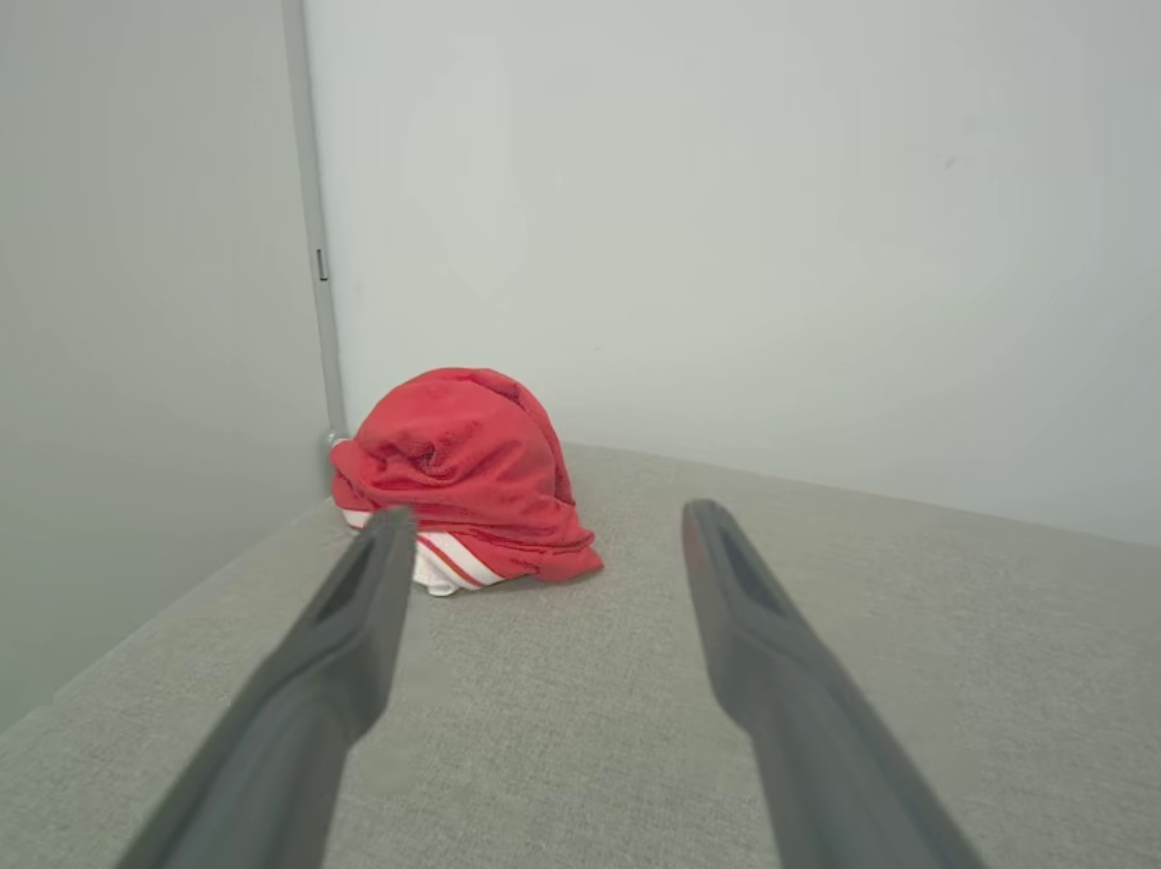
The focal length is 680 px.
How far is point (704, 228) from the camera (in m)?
0.658
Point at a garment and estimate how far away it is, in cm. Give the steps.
Position in the image: (452, 457)
Edges: (412, 379), (488, 583)
Apparent size = sqrt((488 - 412)^2 + (583 - 379)^2) = 218 px
Physical size: about 12.6 cm
Distance = focal length * physical size / apparent size = 680 * 12.6 / 218 = 39.3 cm
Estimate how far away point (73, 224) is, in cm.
51.8
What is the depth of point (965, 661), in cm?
32.1
